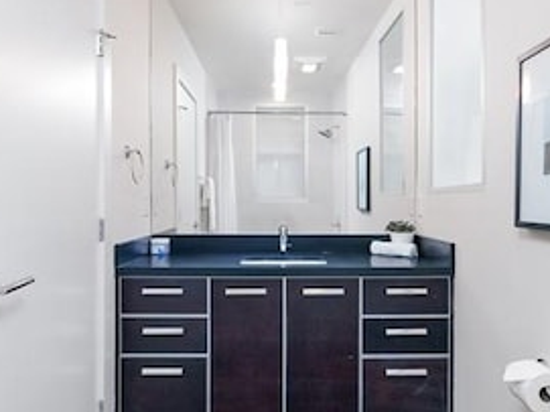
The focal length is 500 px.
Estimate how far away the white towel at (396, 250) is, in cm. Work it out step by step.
Opposite edges: (369, 248), (418, 250)
Physical size ≈ 25.8 cm
Apparent size = √((418 - 369)² + (250 - 248)²) = 49 px
Depth = focal length × physical size / apparent size = 500 × 25.8 / 49 = 263.3 cm
